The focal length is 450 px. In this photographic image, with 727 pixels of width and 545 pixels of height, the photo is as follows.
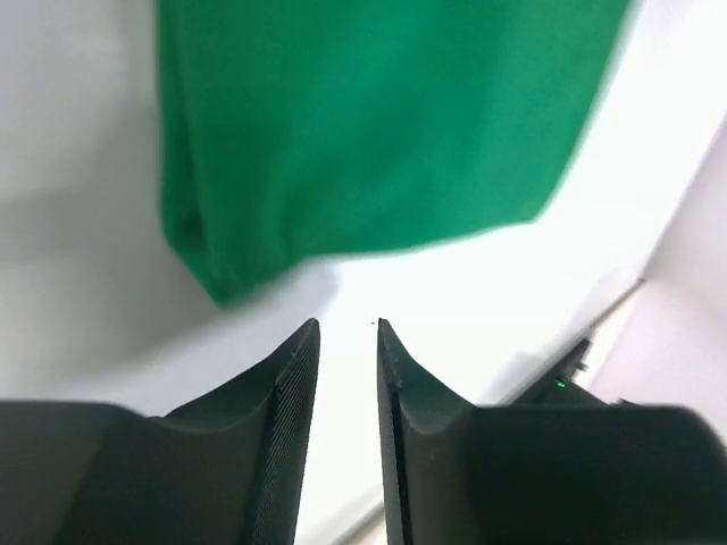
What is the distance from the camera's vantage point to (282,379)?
0.307 ft

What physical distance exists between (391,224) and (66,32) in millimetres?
112

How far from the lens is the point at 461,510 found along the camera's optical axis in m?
0.041

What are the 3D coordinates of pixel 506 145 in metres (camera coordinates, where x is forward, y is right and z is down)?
(0.188, 0.060, -0.055)

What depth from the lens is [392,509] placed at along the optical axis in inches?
3.14

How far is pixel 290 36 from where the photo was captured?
0.107 meters

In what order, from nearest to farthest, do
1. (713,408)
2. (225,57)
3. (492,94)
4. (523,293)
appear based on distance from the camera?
1. (225,57)
2. (492,94)
3. (523,293)
4. (713,408)

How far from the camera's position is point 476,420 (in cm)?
3.5

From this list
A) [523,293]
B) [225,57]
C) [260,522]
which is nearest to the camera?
[260,522]

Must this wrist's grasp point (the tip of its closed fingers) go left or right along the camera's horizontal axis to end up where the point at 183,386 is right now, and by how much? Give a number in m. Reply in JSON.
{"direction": "left", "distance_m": 0.052}

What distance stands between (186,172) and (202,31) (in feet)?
0.104

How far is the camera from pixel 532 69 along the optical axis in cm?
17.6

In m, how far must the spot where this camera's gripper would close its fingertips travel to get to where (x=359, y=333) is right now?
0.050

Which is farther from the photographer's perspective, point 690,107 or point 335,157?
point 690,107

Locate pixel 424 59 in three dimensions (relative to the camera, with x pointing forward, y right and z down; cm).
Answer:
(14.0, 1.9, -6.8)

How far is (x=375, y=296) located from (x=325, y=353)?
1.27 inches

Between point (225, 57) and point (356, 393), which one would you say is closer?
point (225, 57)

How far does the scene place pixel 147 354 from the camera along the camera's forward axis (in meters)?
0.127

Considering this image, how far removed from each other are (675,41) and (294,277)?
1.011 feet

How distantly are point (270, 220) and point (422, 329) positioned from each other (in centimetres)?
13.2

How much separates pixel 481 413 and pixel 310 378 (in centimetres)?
10.4

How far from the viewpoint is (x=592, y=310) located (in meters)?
0.517

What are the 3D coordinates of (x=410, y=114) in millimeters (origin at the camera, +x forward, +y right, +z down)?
(148, 16, -54)

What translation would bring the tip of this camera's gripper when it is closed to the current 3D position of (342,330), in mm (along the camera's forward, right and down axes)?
(39, -3, 6)

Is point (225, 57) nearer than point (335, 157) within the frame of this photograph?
Yes

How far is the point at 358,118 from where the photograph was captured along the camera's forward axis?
135 millimetres

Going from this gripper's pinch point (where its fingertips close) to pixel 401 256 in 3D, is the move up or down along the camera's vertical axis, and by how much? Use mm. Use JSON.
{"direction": "up", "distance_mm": 25}
